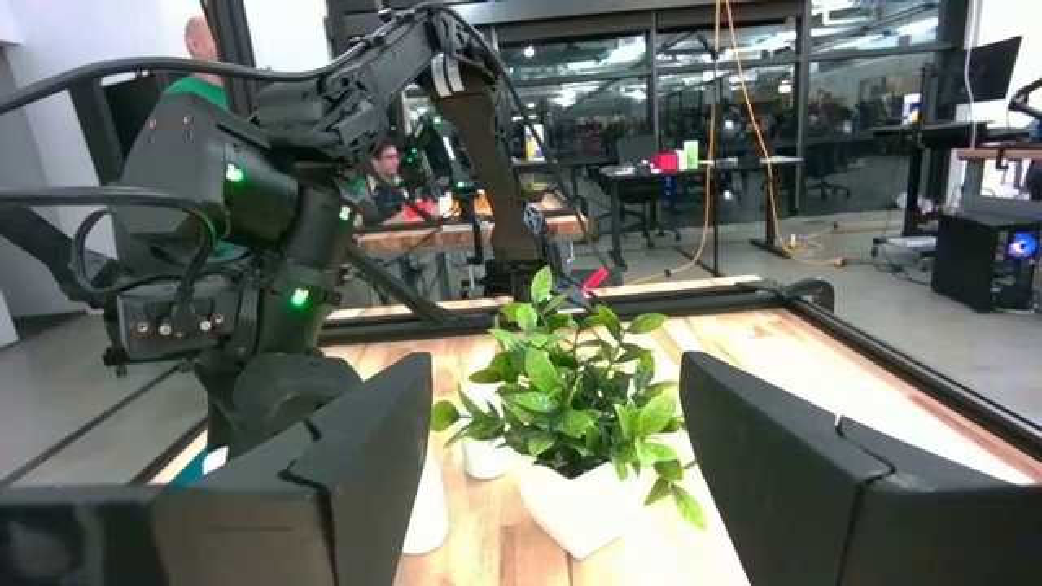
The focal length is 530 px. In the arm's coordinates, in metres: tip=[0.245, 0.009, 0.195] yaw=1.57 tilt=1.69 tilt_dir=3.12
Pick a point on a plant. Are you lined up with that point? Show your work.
Plant: pixel (583, 412)
Where the gripper would land if lowered straight down: below the picture
Offset right in the picture ~ 0.015 m
Offset up in the picture ~ 0.178 m
Picture right, in the arm's axes = (cos(yaw), sin(yaw)) = (cos(1.57), sin(1.57)) = (0.001, 1.000)
Picture up, in the arm's axes = (-sin(yaw), cos(yaw)) = (-1.000, 0.001)
Move = offset right * picture right + offset up * picture up = 0.015 * (0.001, 1.000) + 0.178 * (-1.000, 0.001) = (-0.178, 0.015) m
Target = tip + move = (0.245, 0.009) + (-0.178, 0.015) = (0.067, 0.024) m
Length of the move = sqrt((-0.178)**2 + 0.015**2) = 0.179 m
Lined up (within 0.02 m)? 0.179 >= 0.02, so no
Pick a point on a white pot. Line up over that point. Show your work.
White pot: pixel (583, 510)
Where the gripper would land if lowered straight down: below the picture
Offset right in the picture ~ 0.009 m
Offset up in the picture ~ 0.177 m
Picture right, in the arm's axes = (cos(yaw), sin(yaw)) = (cos(1.57), sin(1.57)) = (0.001, 1.000)
Picture up, in the arm's axes = (-sin(yaw), cos(yaw)) = (-1.000, 0.001)
Move = offset right * picture right + offset up * picture up = 0.009 * (0.001, 1.000) + 0.177 * (-1.000, 0.001) = (-0.177, 0.009) m
Target = tip + move = (0.245, 0.009) + (-0.177, 0.009) = (0.068, 0.018) m
Length of the move = sqrt((-0.177)**2 + 0.009**2) = 0.177 m
Lined up already (within 0.02 m)? 0.177 >= 0.02, so no
